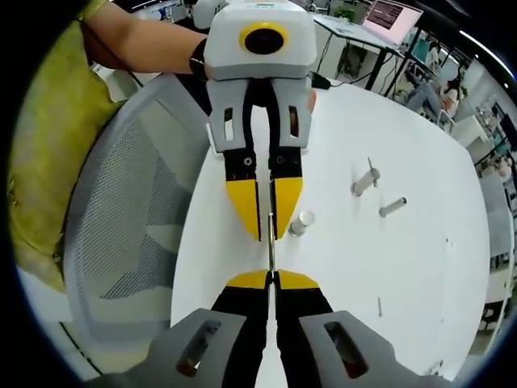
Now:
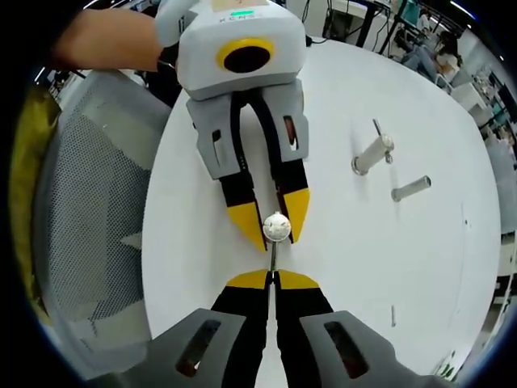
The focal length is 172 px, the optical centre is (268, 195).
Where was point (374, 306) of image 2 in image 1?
[364, 296]
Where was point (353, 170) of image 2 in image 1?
[351, 193]
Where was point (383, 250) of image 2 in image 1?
[371, 252]
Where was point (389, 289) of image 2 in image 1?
[377, 284]
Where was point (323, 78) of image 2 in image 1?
[334, 119]
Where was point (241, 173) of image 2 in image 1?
moved
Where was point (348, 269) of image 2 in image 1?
[344, 263]
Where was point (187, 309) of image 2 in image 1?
[215, 289]
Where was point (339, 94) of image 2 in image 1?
[345, 133]
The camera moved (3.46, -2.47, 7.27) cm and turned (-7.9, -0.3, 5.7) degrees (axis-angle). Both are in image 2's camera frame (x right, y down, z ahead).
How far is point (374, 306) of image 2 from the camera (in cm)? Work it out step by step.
Same point in image 1: (364, 296)
Lens distortion: too large to triangulate
Depth by eye: about 14.9 cm
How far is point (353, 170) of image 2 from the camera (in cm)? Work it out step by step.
Same point in image 1: (351, 193)
Lens distortion: too large to triangulate
Depth by eye: about 19.4 cm
